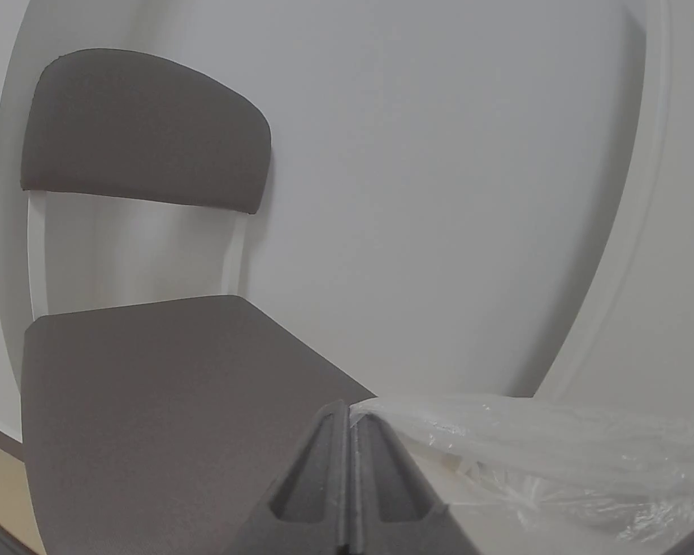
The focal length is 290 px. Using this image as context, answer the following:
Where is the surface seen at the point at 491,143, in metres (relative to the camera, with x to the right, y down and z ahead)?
(0.336, -0.305, 0.591)

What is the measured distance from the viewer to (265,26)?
0.431 m

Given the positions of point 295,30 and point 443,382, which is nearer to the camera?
point 295,30

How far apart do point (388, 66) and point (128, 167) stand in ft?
1.649

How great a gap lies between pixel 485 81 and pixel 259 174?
53.7cm

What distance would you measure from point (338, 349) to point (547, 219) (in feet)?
2.171

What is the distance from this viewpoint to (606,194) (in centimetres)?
70.2

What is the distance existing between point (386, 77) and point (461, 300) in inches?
22.04

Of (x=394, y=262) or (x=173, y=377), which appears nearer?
(x=173, y=377)

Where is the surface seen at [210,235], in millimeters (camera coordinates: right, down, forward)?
(-278, -82, 557)

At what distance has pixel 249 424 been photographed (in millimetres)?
279

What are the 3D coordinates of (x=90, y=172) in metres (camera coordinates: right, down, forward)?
(-0.326, -0.127, 0.280)

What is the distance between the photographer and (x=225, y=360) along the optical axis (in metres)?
0.360

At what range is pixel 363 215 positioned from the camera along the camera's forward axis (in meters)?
0.607

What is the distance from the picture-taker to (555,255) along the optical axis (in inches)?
29.18

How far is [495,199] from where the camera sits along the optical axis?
64.4cm

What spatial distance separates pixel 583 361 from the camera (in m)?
0.509

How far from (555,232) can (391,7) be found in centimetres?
70.5

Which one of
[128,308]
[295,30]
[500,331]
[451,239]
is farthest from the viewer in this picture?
[500,331]

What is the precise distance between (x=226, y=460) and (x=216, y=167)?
1.324 feet

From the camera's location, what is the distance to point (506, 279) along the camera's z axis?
2.416ft

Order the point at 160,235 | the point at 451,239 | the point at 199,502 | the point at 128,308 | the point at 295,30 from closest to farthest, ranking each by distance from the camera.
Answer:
the point at 199,502 < the point at 128,308 < the point at 295,30 < the point at 160,235 < the point at 451,239

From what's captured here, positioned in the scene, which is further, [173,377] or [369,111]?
[369,111]
